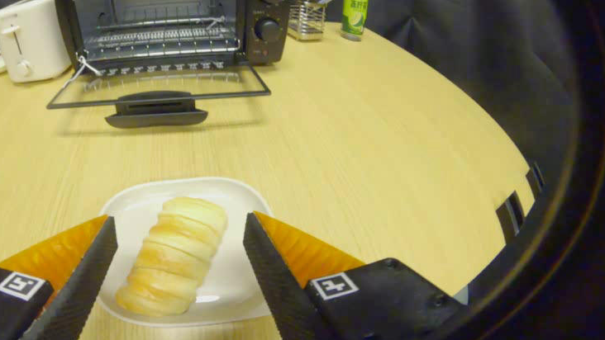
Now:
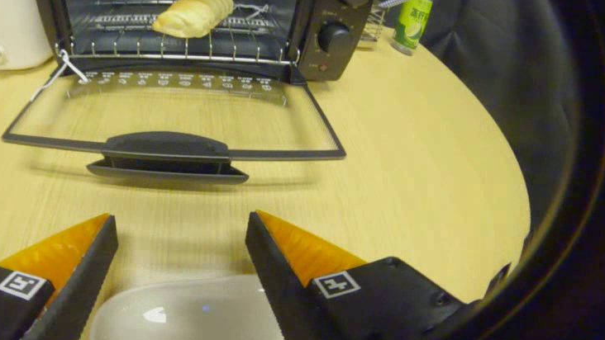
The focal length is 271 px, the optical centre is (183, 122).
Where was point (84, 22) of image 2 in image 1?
[90, 42]
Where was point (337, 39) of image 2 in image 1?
[267, 28]
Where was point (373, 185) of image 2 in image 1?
[312, 121]
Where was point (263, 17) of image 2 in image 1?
[220, 25]
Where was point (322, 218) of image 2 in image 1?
[271, 141]
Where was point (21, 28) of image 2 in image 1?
[46, 46]
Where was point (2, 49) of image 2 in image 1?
[29, 64]
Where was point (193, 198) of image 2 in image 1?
[177, 136]
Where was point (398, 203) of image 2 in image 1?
[338, 132]
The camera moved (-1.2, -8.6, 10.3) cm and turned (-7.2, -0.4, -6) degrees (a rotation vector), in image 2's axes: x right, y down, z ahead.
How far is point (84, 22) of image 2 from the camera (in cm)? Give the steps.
Match in image 1: (90, 42)
Lens distortion: too large to triangulate
Depth ≈ 29.3 cm
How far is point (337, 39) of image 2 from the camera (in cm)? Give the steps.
Match in image 1: (267, 28)
Lens distortion: too large to triangulate
Depth ≈ 21.8 cm
